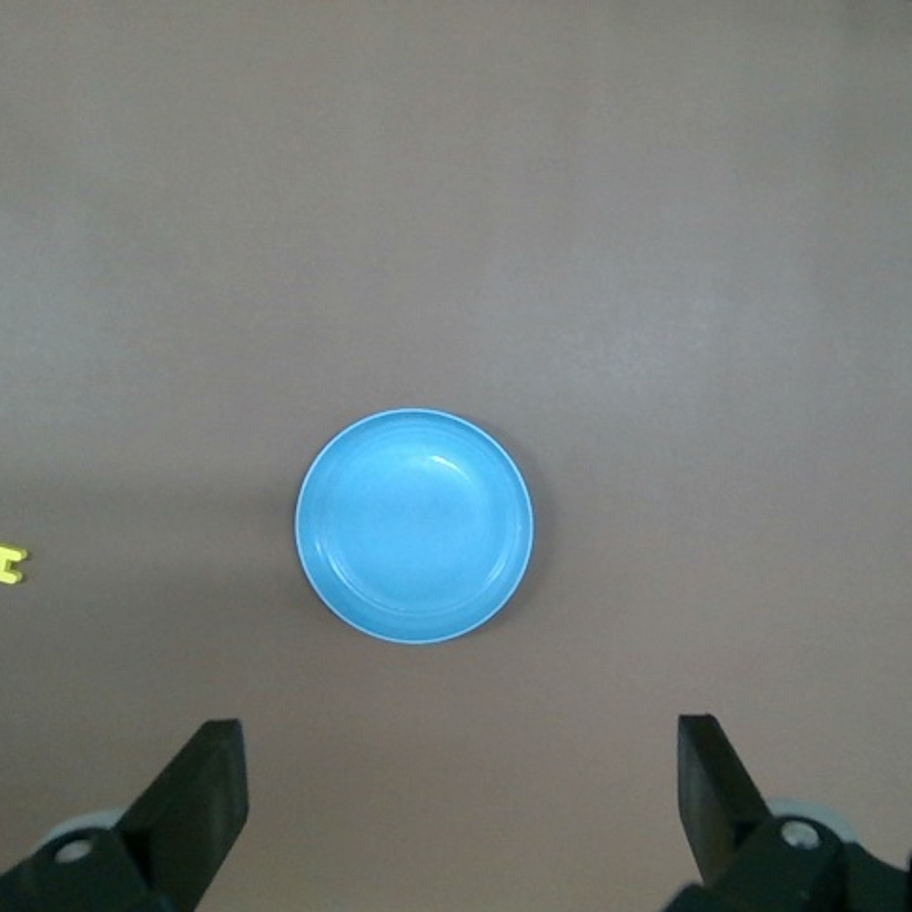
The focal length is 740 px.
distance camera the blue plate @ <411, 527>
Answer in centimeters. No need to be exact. 63
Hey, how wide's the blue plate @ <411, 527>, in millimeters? 200
